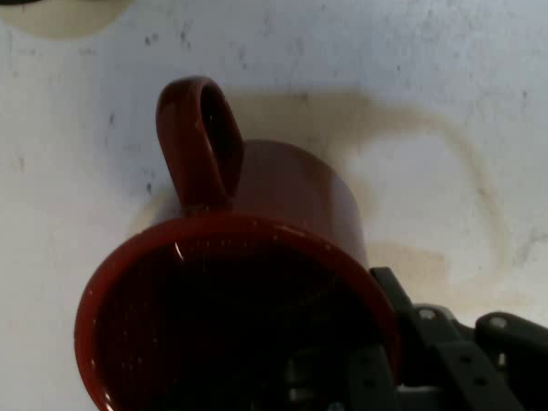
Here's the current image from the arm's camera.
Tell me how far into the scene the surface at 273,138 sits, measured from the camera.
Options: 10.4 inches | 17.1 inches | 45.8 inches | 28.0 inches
10.4 inches
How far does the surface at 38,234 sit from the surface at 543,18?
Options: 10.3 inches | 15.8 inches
10.3 inches
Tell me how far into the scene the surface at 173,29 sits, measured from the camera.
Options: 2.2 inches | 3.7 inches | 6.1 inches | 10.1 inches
10.1 inches
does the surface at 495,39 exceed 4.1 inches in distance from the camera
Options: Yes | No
Yes
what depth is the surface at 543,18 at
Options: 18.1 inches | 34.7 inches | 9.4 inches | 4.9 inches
9.4 inches
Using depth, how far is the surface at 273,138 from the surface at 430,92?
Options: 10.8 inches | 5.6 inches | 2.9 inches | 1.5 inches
2.9 inches
